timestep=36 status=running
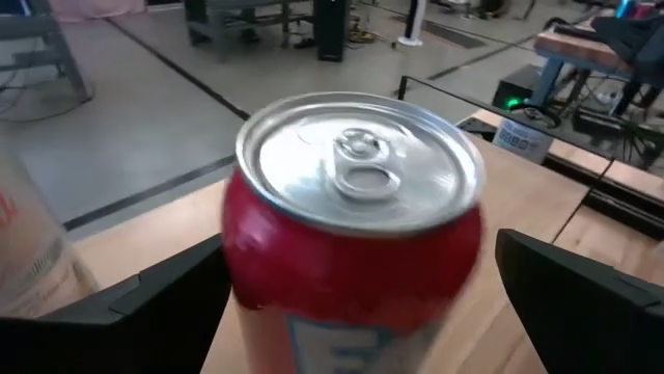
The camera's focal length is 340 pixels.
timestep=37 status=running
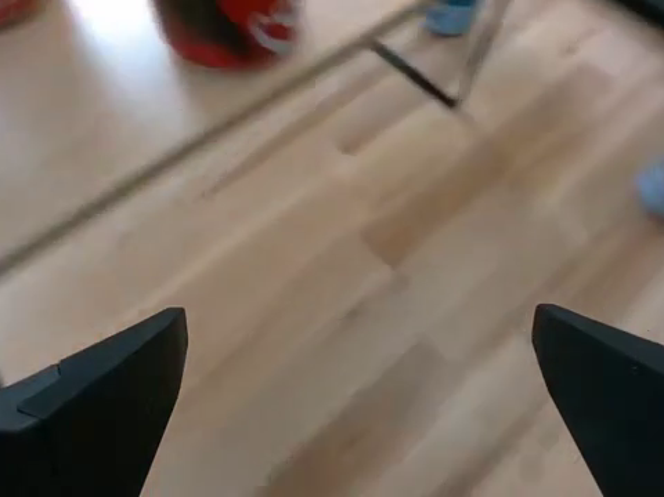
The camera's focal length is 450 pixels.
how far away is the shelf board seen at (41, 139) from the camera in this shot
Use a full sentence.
The range from the camera to the shelf board seen at (41, 139) is 0.18m.

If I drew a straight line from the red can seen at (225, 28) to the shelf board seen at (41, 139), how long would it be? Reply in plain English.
Straight-line distance, the red can seen at (225, 28) to the shelf board seen at (41, 139): 0.09m.

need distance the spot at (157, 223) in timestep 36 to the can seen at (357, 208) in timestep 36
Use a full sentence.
The Euclidean distance from the spot at (157, 223) in timestep 36 to the can seen at (357, 208) in timestep 36 measures 0.19m.

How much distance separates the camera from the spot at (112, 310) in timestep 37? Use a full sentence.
In camera coordinates, the spot at (112, 310) in timestep 37 has a depth of 0.30m.

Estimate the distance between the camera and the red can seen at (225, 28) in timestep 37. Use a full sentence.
The photo places the red can seen at (225, 28) in timestep 37 at a depth of 0.18m.

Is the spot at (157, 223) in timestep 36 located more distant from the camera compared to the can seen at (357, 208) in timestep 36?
yes

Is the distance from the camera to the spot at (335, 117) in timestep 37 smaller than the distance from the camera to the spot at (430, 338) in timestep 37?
no

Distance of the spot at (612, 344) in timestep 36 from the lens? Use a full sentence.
The scene depth at the spot at (612, 344) in timestep 36 is 0.07m.

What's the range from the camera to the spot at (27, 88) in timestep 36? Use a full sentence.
Looking through the camera, the spot at (27, 88) in timestep 36 is about 2.48m away.

